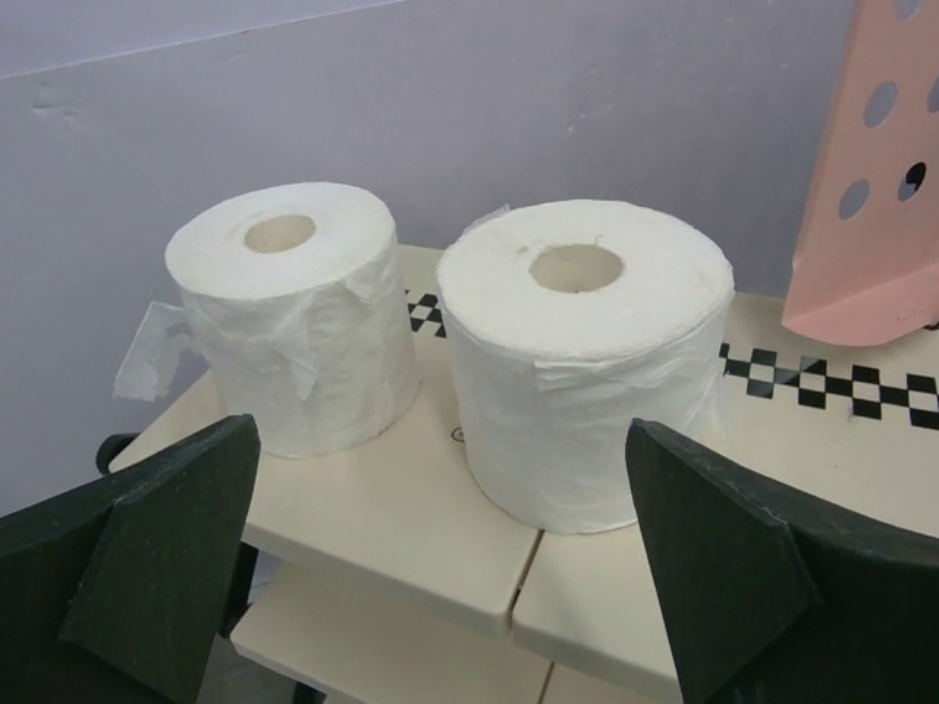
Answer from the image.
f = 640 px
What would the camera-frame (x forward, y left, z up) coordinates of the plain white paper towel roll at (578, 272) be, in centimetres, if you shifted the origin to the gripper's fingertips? [11.8, -5.7, 5.3]
